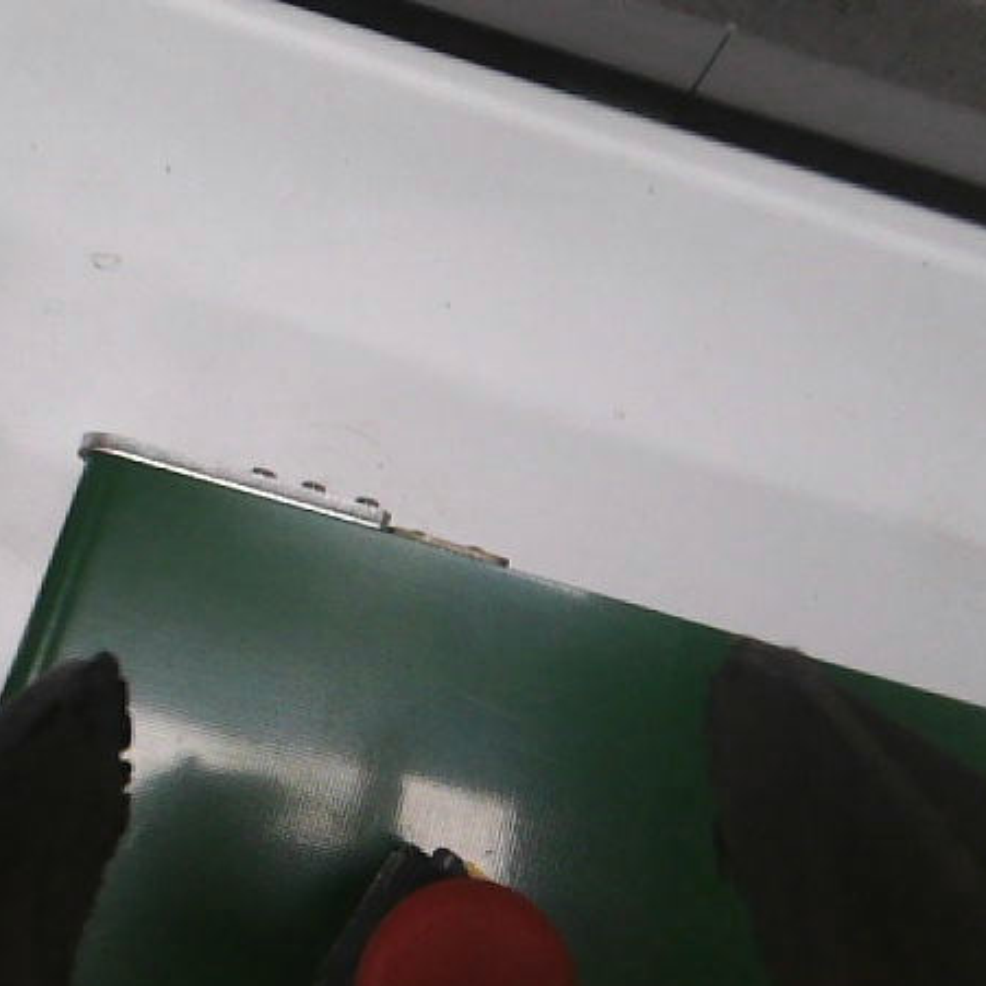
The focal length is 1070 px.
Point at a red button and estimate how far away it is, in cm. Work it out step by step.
Location: (466, 967)
Opposite edges: (361, 964), (571, 964)
Apparent span = 571 - 361 = 210 px
True span: about 3.5 cm
Depth = focal length * true span / apparent span = 1070 * 3.5 / 210 = 17.8 cm
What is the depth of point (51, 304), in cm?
34.6
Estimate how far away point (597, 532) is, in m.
0.352
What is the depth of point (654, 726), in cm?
27.0
